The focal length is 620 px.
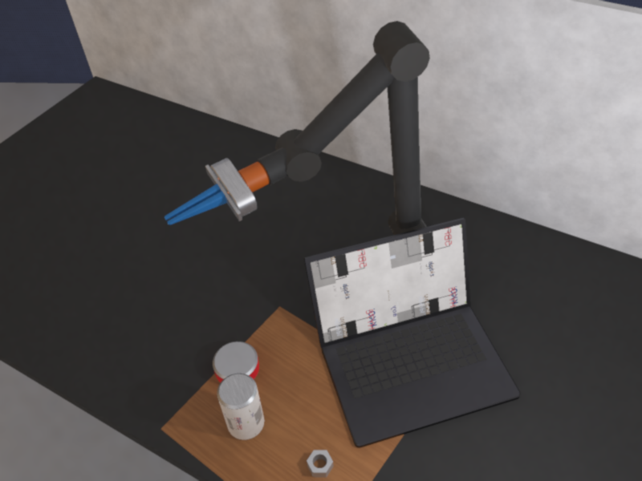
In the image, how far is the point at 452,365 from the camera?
1.157 m

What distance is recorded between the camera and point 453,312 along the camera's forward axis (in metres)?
1.240

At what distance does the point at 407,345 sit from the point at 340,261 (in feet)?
0.709

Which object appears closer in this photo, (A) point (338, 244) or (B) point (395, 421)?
(B) point (395, 421)

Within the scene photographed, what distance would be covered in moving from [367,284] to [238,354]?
0.912 ft

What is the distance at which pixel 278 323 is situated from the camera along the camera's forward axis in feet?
4.112

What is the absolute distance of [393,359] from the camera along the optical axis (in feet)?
3.841

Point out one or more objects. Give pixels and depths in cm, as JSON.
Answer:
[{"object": "laptop", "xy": [404, 333], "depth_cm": 120.9}, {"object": "can", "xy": [241, 406], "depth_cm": 100.0}]

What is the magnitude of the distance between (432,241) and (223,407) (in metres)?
0.487

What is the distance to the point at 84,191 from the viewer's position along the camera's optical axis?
155.0 centimetres

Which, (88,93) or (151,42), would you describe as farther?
(88,93)

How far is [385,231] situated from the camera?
1.416 metres

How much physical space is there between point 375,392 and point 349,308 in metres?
0.163

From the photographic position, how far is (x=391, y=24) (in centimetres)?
94.0

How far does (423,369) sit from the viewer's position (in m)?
1.156

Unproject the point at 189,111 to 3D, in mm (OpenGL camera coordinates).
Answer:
(-375, 370, -1764)

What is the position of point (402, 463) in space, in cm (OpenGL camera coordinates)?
(13.8, -37.9, -104.8)
